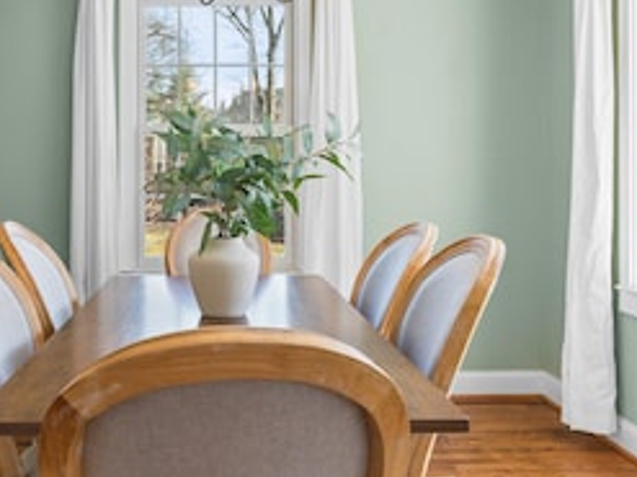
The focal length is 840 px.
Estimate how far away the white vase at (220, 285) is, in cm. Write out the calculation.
Edges: (224, 237), (224, 323)
Real span: about 22.7 cm
Span in pixels = 323 - 237 = 86 px
Depth = focal length * real span / span in pixels = 840 * 22.7 / 86 = 221.7 cm
